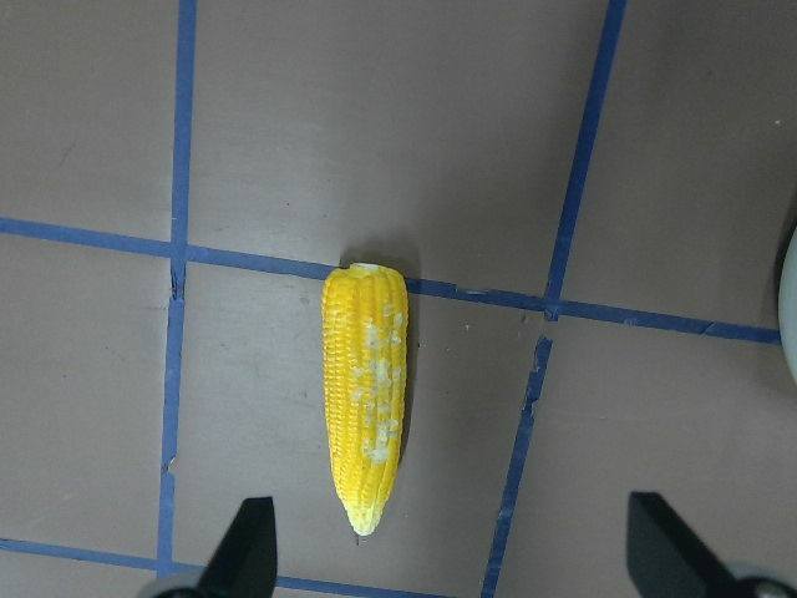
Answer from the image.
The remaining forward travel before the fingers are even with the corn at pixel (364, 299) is 0.166 m.
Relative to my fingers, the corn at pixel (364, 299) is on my left.
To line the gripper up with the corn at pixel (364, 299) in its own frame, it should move 0.035 m to the left and 0.040 m up.
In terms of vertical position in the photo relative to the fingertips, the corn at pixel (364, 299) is further up.
